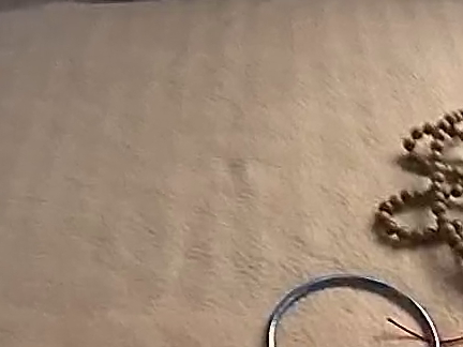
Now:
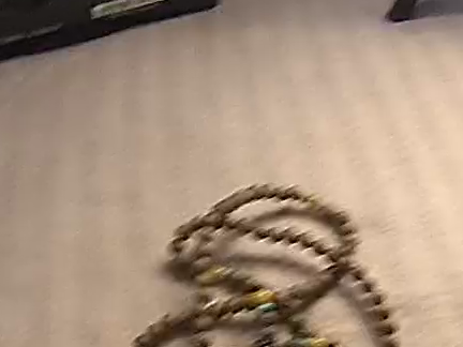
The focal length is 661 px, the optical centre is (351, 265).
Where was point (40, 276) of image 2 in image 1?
[289, 152]
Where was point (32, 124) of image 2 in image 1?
[265, 42]
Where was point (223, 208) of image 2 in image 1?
[451, 119]
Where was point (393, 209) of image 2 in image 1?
out of view
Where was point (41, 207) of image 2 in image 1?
[283, 102]
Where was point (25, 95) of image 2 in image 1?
[254, 20]
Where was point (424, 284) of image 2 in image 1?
out of view
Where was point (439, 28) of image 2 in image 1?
out of view
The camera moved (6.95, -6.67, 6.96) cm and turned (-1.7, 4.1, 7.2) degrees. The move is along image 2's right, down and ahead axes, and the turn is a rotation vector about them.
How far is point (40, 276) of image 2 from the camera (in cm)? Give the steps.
In image 1: (289, 152)
Lens distortion: too large to triangulate
Estimated depth ≈ 25.9 cm
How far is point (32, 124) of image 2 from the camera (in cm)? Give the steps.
In image 1: (265, 42)
Lens distortion: too large to triangulate
Estimated depth ≈ 31.4 cm
